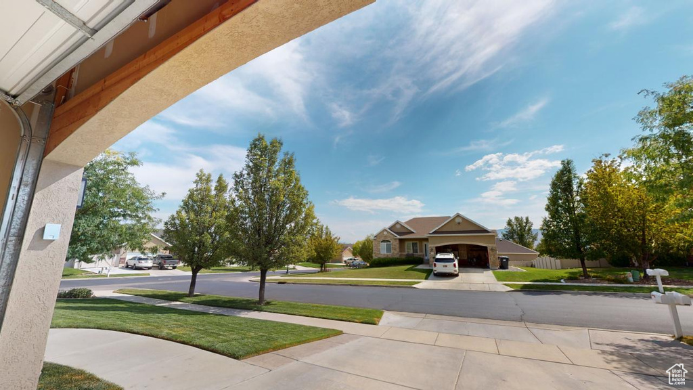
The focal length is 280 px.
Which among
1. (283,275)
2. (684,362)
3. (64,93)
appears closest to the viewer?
(64,93)

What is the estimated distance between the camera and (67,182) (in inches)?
147

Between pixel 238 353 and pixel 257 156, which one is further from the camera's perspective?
pixel 257 156

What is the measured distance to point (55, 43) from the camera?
7.92ft

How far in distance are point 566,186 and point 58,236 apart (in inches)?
1076

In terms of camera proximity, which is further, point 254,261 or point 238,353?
point 254,261

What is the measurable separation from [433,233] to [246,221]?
22.2 metres

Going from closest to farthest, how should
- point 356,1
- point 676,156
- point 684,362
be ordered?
point 356,1, point 684,362, point 676,156

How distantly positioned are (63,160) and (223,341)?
461 cm

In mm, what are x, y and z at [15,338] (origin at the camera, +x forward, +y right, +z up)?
(3105, -3738, -1615)

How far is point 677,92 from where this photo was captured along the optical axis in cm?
814

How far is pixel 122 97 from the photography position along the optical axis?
2850 mm

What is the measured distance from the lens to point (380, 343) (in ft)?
21.5

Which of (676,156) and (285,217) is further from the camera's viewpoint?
(285,217)

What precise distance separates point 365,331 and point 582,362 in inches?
187

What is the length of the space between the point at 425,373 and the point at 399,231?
3111 cm

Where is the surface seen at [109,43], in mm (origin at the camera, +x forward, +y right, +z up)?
(3354, -2890, 1843)

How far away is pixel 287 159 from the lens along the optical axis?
42.9 feet

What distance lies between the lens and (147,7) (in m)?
2.04

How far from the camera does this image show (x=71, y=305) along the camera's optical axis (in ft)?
34.6

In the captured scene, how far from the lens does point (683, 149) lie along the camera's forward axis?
304 inches

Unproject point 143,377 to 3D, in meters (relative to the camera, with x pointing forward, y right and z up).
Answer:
(4.34, -3.20, -2.87)

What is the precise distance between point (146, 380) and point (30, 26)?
469 centimetres
